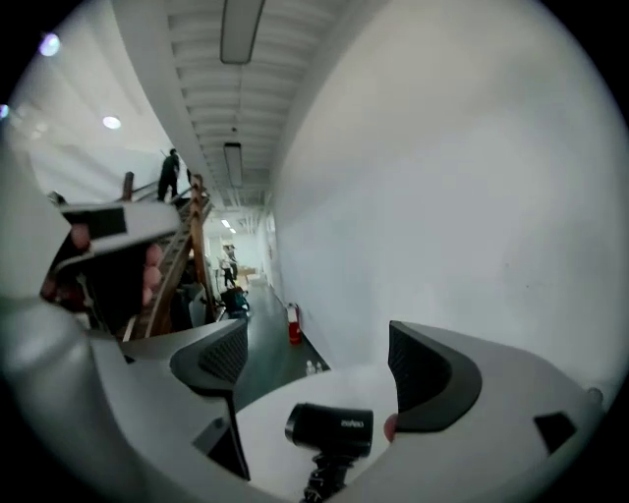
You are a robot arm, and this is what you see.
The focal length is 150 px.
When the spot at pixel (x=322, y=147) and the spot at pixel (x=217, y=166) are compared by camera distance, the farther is the spot at pixel (x=217, y=166).
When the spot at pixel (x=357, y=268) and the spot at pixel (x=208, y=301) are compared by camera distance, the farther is the spot at pixel (x=208, y=301).
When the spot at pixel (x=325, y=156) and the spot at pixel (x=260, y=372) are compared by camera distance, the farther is the spot at pixel (x=260, y=372).
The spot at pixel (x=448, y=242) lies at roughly 0.30 meters from the camera.
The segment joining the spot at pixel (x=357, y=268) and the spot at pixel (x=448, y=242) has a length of 0.41 meters.
